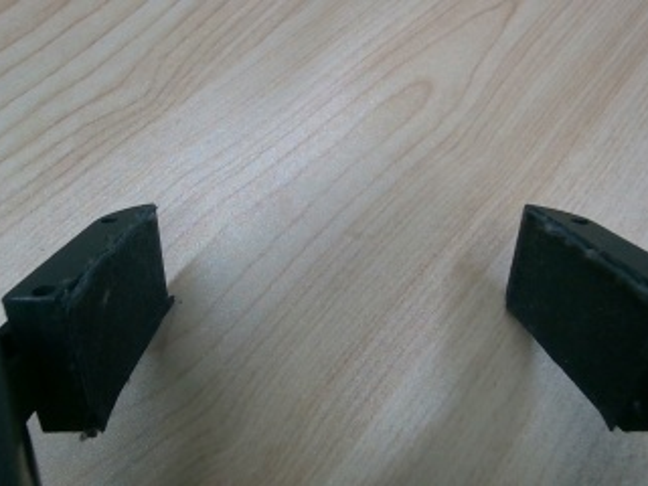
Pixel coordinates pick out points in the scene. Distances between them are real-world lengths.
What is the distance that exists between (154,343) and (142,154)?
5.1cm

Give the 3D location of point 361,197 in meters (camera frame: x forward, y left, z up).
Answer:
(0.112, -0.009, 0.011)

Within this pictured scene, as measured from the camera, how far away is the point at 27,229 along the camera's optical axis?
0.341 ft

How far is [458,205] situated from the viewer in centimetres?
11.2

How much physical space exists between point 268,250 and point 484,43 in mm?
94

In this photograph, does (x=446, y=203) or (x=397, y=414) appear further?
(x=446, y=203)

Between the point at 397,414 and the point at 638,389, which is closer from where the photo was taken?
the point at 638,389

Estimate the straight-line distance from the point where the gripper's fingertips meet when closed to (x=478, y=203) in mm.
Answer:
36

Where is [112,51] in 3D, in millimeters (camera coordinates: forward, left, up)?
(129, 64, 58)

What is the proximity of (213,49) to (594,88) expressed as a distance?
0.369ft

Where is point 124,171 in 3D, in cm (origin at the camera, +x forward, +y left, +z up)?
(11.2, 5.2, 1.9)

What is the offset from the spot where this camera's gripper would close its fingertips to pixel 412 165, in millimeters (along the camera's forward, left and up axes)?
(5, -18, 22)

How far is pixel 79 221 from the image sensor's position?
0.11m

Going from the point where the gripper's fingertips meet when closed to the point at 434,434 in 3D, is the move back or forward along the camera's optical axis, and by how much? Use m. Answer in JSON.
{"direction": "back", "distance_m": 0.022}

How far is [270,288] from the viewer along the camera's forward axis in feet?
0.33

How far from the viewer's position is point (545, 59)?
5.29 inches

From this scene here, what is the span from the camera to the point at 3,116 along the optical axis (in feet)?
0.39

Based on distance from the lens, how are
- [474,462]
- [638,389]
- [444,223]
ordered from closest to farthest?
[638,389] → [474,462] → [444,223]

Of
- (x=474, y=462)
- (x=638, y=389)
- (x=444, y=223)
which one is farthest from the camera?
(x=444, y=223)

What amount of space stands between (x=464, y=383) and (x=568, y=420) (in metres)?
0.02

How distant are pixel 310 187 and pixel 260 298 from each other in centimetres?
3.2

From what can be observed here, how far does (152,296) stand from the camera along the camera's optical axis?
0.261 ft

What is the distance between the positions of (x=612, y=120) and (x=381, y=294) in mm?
85

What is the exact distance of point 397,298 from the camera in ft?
0.33

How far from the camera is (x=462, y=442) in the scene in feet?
0.29

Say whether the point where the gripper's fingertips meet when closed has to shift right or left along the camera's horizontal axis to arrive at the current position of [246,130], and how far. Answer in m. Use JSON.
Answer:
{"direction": "left", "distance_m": 0.027}

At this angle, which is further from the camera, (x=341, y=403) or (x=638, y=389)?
(x=341, y=403)
